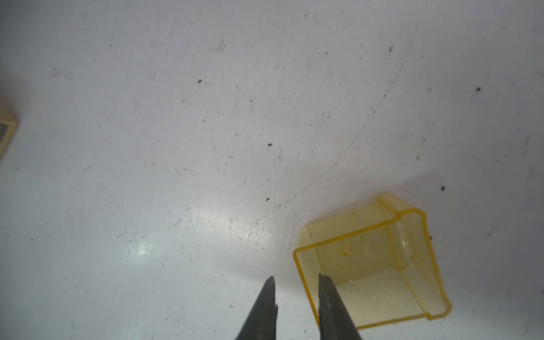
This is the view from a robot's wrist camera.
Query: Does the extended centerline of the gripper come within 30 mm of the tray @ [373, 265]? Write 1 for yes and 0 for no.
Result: 0
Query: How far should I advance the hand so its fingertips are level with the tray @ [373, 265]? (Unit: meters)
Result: About 0.016 m, forward only.
